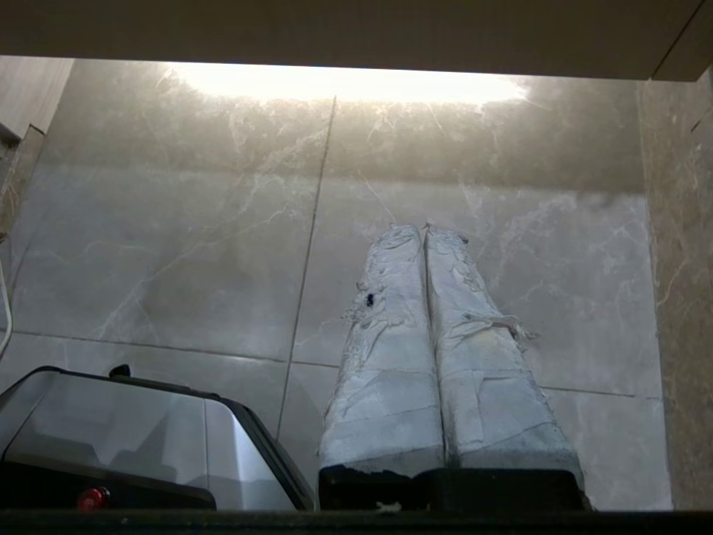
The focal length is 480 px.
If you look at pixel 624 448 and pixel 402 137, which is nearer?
pixel 624 448

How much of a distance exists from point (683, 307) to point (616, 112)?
399 mm

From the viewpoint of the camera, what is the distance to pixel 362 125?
2.915 ft

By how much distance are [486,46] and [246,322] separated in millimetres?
541

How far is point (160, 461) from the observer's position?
0.491 m

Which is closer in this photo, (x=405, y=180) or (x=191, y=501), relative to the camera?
(x=191, y=501)

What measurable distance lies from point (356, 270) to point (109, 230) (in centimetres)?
45.5

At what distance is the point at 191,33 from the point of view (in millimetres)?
661

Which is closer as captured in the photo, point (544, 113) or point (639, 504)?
point (639, 504)

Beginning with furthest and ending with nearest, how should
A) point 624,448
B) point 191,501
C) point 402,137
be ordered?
point 402,137, point 624,448, point 191,501

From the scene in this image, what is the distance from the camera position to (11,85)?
0.880m

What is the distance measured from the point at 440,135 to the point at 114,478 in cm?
70.8

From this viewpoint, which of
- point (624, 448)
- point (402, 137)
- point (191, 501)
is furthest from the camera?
point (402, 137)

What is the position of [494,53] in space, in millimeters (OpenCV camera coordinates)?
(182, -282, 619)

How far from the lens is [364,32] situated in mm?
619

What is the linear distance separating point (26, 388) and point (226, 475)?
24.8 centimetres

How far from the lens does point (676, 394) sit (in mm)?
625

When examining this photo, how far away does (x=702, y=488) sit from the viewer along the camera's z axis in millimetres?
553

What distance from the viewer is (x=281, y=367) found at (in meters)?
0.754

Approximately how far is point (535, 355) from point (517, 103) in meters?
0.465

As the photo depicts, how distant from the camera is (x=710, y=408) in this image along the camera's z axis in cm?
54.7

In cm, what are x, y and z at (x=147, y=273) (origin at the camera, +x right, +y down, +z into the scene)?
(-35.9, 0.9, 83.7)

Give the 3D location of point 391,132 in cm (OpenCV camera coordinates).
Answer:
(6.4, -24.9, 87.6)
